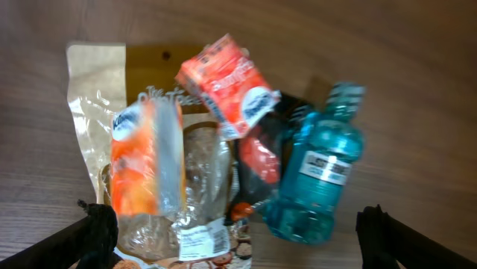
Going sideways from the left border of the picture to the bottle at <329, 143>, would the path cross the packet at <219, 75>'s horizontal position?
yes
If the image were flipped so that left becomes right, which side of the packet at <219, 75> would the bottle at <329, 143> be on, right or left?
left
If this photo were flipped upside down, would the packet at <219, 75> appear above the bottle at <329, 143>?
no
